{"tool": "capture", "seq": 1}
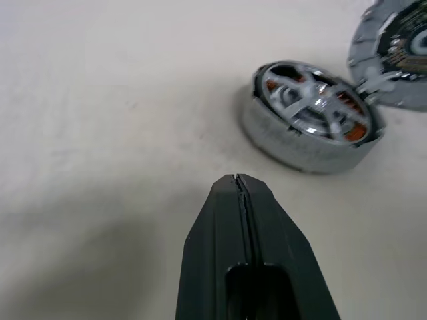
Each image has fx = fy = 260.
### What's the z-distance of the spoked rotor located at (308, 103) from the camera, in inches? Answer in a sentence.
It's about 6.9 inches away.

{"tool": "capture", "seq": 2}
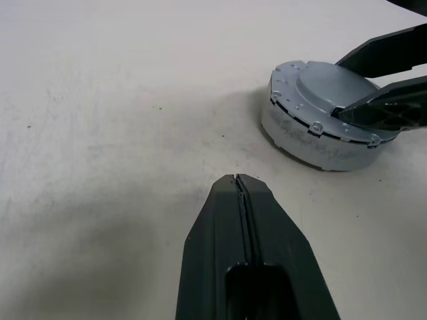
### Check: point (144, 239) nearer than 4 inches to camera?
nope

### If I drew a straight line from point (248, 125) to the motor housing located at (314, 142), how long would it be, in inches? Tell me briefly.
About 2.1 inches.

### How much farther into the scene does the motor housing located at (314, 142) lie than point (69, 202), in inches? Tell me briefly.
Around 1.0 inches, I think.

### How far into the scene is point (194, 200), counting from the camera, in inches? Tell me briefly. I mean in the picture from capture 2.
Maybe 5.7 inches.

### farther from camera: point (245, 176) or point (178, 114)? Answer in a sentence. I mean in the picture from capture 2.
My answer is point (178, 114).

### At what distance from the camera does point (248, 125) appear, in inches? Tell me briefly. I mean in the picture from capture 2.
Close to 7.7 inches.

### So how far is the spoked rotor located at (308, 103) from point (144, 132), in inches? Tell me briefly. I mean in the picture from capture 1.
Somewhere around 4.4 inches.

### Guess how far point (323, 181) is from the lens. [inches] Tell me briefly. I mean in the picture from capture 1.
Estimated at 6.6 inches.

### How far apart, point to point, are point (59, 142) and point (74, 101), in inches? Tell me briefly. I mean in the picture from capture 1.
Looks like 1.6 inches.

